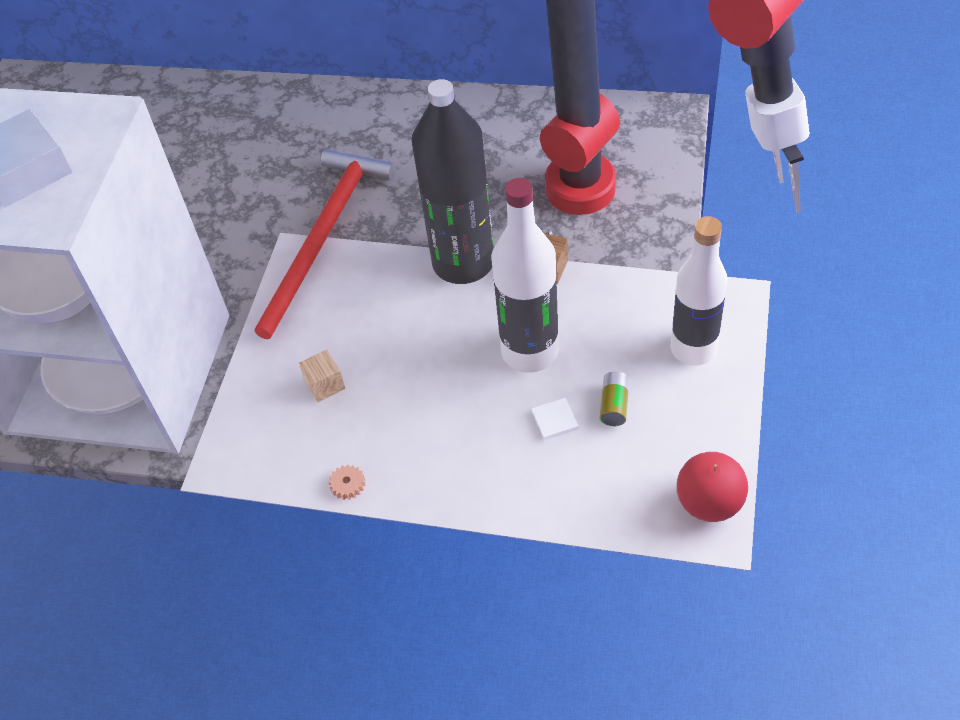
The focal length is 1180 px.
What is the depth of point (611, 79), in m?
1.818
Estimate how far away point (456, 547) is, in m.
2.358
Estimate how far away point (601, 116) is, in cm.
159.1
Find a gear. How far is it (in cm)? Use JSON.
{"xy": [349, 487], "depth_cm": 143.4}
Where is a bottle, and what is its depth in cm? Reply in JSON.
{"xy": [453, 188], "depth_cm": 147.3}
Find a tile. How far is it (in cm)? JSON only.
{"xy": [555, 419], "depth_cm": 147.3}
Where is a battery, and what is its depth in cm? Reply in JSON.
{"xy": [614, 399], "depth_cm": 145.4}
